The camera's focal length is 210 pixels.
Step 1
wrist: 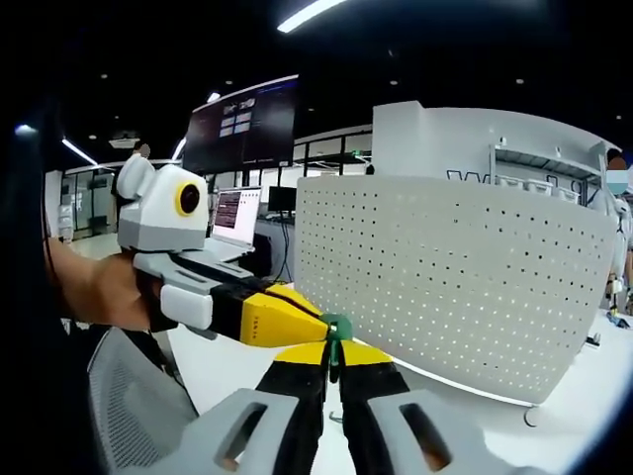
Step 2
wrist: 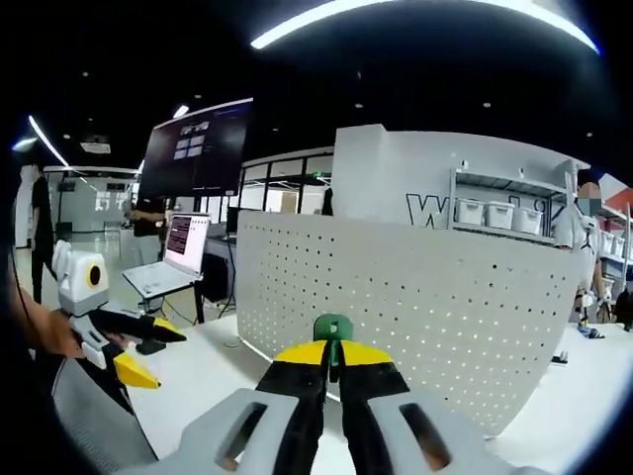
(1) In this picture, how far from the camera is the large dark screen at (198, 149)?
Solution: 0.592 metres
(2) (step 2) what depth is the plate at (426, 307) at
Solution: 0.267 metres
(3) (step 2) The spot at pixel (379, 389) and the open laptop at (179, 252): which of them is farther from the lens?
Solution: the open laptop at (179, 252)
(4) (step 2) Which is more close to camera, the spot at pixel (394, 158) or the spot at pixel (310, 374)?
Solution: the spot at pixel (310, 374)
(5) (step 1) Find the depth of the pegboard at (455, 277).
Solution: 0.291 metres
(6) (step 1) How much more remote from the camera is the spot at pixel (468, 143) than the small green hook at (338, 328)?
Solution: 1.912 metres
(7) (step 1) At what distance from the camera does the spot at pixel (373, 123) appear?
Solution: 2.722 metres
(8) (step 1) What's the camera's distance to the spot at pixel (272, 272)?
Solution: 2.694 metres
